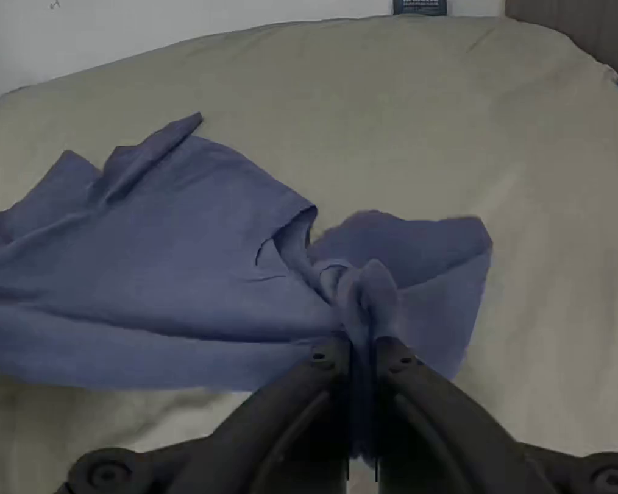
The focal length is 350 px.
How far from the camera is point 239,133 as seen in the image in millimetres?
442

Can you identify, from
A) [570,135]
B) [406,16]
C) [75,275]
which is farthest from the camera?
[406,16]

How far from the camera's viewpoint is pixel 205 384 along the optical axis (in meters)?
0.217

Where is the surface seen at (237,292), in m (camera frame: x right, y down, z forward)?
(-0.053, 0.034, 0.255)

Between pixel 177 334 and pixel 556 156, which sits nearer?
pixel 177 334

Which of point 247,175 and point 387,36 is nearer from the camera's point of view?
point 247,175

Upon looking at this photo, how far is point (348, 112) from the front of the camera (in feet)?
1.426

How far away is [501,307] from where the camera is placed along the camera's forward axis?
0.233 m

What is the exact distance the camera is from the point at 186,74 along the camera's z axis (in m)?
0.659

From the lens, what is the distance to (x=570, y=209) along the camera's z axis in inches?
10.55

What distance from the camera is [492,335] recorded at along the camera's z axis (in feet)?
0.730

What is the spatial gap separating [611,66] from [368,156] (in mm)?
519

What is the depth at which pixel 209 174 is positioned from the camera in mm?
357

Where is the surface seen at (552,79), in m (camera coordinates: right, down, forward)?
(0.380, -0.257, 0.406)

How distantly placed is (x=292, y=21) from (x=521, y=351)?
3.508ft

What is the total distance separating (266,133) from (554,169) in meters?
0.351

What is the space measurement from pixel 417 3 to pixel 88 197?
40.79 inches

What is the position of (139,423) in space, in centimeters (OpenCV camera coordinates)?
(-12.4, 12.8, 21.5)

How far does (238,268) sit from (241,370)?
8.4 centimetres

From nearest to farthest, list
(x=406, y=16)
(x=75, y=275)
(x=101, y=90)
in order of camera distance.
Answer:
(x=75, y=275) → (x=101, y=90) → (x=406, y=16)

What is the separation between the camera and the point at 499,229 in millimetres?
276

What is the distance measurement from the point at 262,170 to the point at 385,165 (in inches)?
5.19
